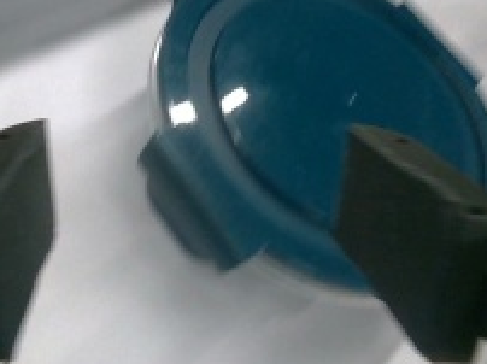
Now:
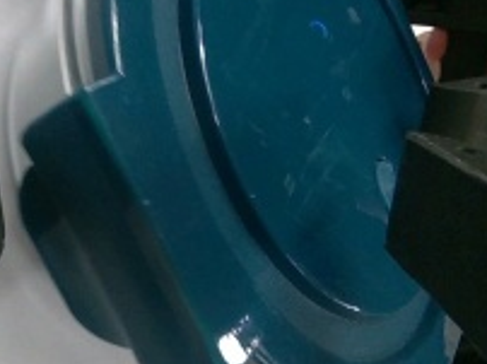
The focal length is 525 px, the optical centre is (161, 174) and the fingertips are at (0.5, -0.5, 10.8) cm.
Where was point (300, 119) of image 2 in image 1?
[313, 132]
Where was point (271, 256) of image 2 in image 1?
[292, 212]
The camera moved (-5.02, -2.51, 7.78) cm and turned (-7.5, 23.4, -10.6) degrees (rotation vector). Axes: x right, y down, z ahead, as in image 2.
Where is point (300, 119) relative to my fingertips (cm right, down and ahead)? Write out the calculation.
Same point in image 1: (313, 132)
Lens distortion: small
Corrected for the turn = (313, 132) rotated by (7.5, -23.4, 10.6) degrees = (107, 72)
Shift in x = 107 - 300 = -193 px
Pixels from centre = 107 - 161 = -54 px
Depth = (focal length * move right - pixels from centre * move ahead) / shift = (525 * (-5.02) - (-54) * 7.78) / (-193) = (-2635.5 - (-420.12)) / (-193) = -2215.38 / (-193) = 11.5 cm
Right of the camera = (x - centre x) * depth / focal length = (300 - 161) * 11.5 / 525 = 3.0 cm
Down from the camera = (y - centre y) * depth / focal length = (119 - 174) * 11.5 / 525 = -1.2 cm
From the fingertips = (right, down, depth) - fingertips = (3.0, -1.2, 11.5) - (0.5, -0.5, 10.8) = (2.5, -0.7, 0.7) cm
Would the fingertips close on that exact spot? maybe
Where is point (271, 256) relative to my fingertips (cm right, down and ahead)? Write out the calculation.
Same point in image 1: (292, 212)
Lens distortion: small
Corrected for the turn = (292, 212) rotated by (7.5, -23.4, 10.6) degrees = (72, 146)
Shift in x = 72 - 271 = -199 px
Pixels from centre = 72 - 161 = -89 px
Depth = (focal length * move right - pixels from centre * move ahead) / shift = (525 * (-5.02) - (-89) * 7.78) / (-199) = (-2635.5 - (-692.42)) / (-199) = -1943.08 / (-199) = 9.8 cm
Right of the camera = (x - centre x) * depth / focal length = (271 - 161) * 9.8 / 525 = 2.1 cm
Down from the camera = (y - centre y) * depth / focal length = (256 - 174) * 9.8 / 525 = 1.5 cm
From the fingertips = (right, down, depth) - fingertips = (2.1, 1.5, 9.8) - (0.5, -0.5, 10.8) = (1.6, 2.0, -1.0) cm
Would the fingertips close on that exact spot? maybe
